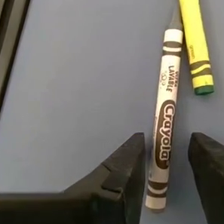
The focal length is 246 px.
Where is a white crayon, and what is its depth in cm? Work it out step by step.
Position in the image: (164, 138)
Edges: (154, 210), (174, 20)
Apparent span = √((174 − 154)² + (210 − 20)²) = 191 px
Real span ≈ 8.0 cm
Depth = focal length × real span ÷ apparent span = 246 × 8.0 ÷ 191 = 10.3 cm
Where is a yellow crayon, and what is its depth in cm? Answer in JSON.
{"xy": [190, 32], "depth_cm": 10.3}
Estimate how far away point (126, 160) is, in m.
0.075
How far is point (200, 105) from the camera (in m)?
0.104
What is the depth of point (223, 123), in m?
0.102
